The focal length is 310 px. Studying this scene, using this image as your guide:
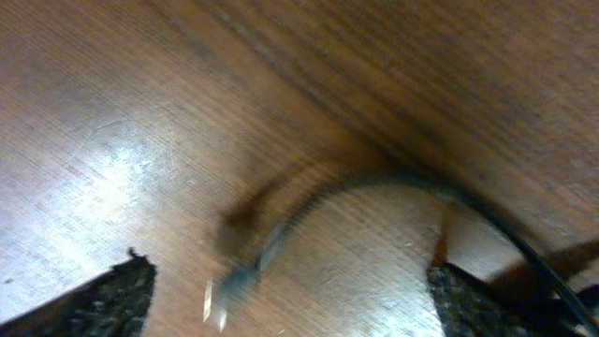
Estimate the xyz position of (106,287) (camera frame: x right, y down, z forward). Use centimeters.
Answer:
(-4.5, 2.8, 7.0)

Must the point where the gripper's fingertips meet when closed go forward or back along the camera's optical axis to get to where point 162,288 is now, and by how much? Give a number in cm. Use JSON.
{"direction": "forward", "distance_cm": 2.6}

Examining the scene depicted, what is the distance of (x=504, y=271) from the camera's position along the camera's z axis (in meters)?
0.093

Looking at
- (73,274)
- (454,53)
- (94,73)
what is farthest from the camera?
(73,274)

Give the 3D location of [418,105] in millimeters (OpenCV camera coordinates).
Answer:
(33, -18, 85)

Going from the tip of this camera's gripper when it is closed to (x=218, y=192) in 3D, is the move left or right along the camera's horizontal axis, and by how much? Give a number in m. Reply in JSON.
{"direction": "left", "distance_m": 0.027}

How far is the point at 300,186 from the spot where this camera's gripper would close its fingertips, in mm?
28

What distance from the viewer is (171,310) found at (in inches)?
4.87

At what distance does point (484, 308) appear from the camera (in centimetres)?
6.9

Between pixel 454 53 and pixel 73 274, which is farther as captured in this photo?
pixel 73 274

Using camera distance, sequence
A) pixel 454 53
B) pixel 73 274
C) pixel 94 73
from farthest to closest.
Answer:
1. pixel 73 274
2. pixel 94 73
3. pixel 454 53

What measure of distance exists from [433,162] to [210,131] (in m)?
0.070

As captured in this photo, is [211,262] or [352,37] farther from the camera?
[211,262]

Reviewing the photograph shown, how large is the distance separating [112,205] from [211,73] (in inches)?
2.55

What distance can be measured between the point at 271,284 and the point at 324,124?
61 millimetres

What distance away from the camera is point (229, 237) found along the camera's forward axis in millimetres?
109

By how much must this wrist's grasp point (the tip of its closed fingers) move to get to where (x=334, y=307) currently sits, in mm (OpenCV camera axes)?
(13, 16, 13)

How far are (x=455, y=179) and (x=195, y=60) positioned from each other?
0.087 metres

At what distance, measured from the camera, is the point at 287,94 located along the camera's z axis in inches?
3.61

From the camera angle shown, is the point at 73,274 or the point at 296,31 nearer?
the point at 296,31

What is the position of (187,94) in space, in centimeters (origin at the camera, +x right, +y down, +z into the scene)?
(-3.6, -2.4, 9.8)

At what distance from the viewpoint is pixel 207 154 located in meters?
0.102

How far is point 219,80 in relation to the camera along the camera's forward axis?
0.312ft

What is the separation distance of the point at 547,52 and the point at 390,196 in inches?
2.15

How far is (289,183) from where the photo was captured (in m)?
0.099

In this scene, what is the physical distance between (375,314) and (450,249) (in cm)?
3.5

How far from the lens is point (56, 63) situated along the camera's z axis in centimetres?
10.5
